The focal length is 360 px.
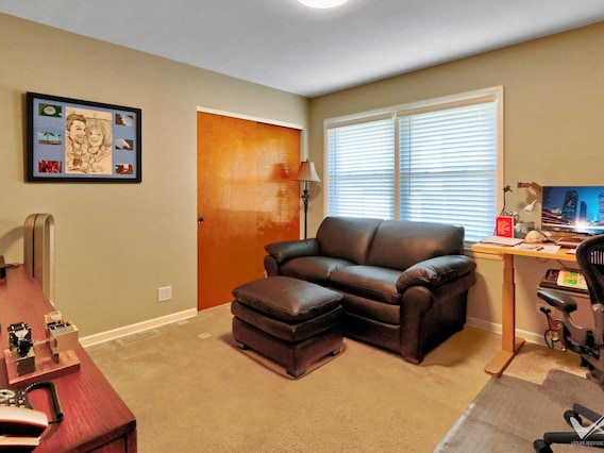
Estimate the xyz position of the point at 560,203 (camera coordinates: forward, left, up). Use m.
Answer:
(2.60, -1.86, 0.16)

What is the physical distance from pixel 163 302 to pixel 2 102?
75.8 inches

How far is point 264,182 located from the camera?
4.16 metres

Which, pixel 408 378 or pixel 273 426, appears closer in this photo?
pixel 273 426

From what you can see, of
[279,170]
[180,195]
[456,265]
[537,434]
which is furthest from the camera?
[279,170]

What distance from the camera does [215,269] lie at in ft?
12.3

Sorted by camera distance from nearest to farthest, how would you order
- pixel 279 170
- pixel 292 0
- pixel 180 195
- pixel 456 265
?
pixel 292 0
pixel 456 265
pixel 180 195
pixel 279 170

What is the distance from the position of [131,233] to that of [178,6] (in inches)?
70.1

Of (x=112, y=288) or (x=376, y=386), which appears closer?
(x=376, y=386)

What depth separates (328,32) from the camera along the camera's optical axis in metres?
2.66

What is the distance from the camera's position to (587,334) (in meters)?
1.58

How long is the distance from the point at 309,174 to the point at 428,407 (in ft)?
9.05

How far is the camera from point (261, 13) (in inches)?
93.8

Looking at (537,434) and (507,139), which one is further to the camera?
(507,139)

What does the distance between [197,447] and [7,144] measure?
2.34 meters

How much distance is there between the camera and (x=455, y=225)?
323 cm

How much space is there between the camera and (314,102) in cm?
453

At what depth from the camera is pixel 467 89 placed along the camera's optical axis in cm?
321

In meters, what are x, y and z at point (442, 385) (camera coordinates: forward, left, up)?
(2.25, -0.88, -0.99)

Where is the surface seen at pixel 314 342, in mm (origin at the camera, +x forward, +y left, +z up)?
(2433, -82, -789)

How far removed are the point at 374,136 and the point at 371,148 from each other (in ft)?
0.43

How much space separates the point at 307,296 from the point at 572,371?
1.82 meters

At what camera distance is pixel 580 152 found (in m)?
2.67
